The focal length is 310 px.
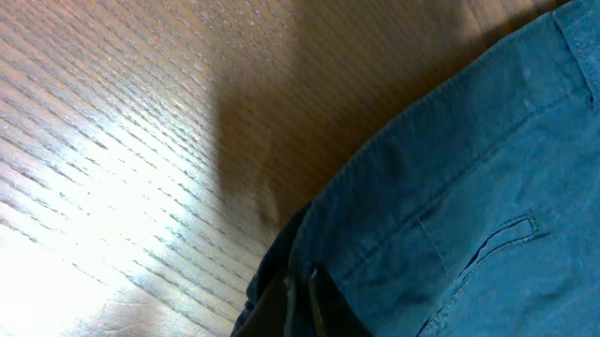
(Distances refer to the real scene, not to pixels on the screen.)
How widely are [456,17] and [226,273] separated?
0.529ft

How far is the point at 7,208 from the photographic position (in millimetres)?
116

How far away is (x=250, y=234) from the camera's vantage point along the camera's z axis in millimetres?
143

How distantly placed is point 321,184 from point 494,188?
0.101 m

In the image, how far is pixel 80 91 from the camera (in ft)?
0.369

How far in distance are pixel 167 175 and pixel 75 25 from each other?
0.062m

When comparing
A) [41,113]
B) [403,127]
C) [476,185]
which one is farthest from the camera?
[476,185]

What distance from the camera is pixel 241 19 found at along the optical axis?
119 mm

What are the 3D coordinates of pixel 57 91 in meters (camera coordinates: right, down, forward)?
(-0.090, -0.029, 0.111)

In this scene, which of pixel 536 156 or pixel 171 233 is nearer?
pixel 171 233

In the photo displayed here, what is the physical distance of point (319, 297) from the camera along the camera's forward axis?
0.232 feet

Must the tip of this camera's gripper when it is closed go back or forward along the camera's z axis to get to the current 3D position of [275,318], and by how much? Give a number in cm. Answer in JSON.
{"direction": "back", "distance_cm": 3.3}

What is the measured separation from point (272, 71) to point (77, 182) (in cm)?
9.0

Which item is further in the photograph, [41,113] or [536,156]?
[536,156]

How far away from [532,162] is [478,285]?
0.081 m

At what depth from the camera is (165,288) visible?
5.49 inches

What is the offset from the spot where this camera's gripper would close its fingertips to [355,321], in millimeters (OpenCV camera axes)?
(12, -3, -34)

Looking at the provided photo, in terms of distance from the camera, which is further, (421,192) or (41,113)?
(421,192)

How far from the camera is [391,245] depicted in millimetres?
155

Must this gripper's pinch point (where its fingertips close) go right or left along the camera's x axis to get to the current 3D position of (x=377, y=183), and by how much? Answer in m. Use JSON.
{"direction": "right", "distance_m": 0.036}

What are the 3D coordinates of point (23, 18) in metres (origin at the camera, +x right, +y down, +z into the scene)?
(-0.095, -0.052, 0.103)

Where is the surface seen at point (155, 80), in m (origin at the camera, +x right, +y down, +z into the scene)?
(-0.057, -0.034, 0.118)

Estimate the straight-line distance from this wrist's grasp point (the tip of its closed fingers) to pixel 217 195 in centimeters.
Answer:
5.8

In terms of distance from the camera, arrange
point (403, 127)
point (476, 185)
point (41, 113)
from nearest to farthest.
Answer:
point (41, 113), point (403, 127), point (476, 185)

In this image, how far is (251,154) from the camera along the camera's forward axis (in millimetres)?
133

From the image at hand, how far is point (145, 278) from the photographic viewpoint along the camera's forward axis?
136 mm
